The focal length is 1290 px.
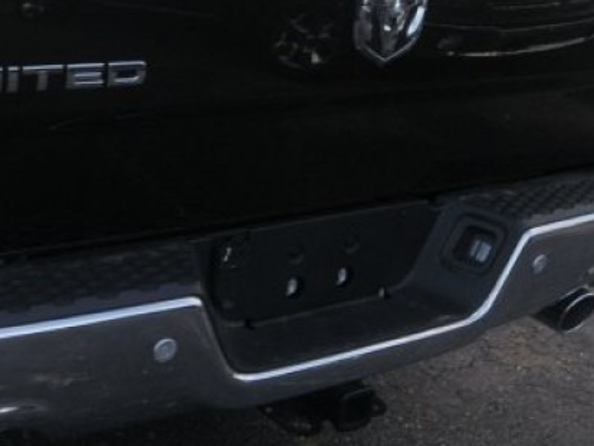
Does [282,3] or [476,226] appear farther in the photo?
[476,226]

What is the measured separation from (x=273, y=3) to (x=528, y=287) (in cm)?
94

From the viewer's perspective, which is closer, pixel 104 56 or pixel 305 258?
pixel 104 56

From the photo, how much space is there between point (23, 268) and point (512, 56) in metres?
1.18

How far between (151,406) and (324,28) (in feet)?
2.51

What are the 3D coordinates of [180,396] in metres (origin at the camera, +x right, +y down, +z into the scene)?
(-0.21, 0.31, 2.33)

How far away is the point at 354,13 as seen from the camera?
2439mm

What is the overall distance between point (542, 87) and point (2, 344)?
1.44m

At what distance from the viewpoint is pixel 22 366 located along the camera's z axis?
210 centimetres

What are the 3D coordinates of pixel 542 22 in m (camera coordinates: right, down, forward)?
(0.52, -0.43, 2.83)

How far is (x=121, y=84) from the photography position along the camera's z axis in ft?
7.14

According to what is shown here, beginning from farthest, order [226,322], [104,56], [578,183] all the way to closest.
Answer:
[578,183], [226,322], [104,56]

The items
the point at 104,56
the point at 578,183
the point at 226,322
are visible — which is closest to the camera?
the point at 104,56

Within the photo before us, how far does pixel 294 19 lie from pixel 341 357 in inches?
27.0

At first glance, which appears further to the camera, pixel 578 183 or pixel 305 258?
pixel 578 183

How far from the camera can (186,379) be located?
2312 mm

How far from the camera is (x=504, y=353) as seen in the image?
156 inches

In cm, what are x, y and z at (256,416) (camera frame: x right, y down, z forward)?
(-11, 50, 338)

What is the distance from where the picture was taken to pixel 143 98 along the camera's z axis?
2224mm

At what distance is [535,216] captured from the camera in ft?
9.47

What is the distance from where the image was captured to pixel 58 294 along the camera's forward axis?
2184 mm

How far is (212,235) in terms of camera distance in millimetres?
2488

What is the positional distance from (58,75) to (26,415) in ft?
1.87
